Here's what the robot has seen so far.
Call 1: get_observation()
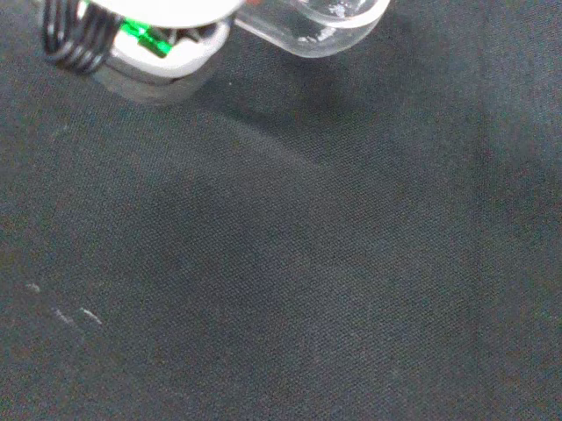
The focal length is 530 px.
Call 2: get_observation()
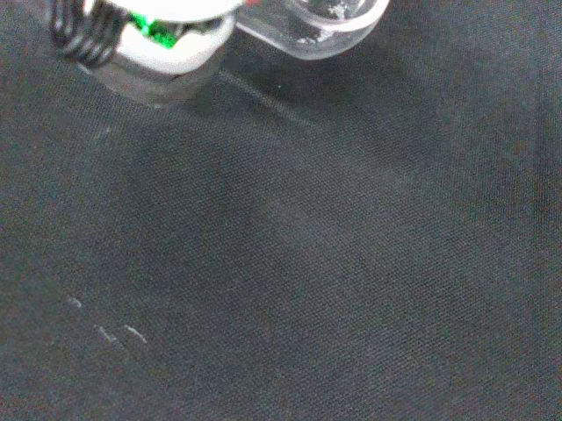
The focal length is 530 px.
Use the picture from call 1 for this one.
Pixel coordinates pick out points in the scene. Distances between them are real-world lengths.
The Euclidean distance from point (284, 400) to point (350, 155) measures 2.8 inches.
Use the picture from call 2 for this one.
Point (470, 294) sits 5.5 inches from the camera.
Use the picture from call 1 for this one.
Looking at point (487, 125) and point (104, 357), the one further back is point (487, 125).
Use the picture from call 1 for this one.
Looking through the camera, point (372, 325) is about 5.5 inches away.
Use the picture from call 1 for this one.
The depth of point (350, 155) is 6.2 inches.
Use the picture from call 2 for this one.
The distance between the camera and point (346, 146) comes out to 5.8 inches.
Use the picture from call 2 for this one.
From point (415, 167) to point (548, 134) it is 1.8 inches.
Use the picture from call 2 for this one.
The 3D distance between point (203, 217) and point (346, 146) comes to 1.8 inches.
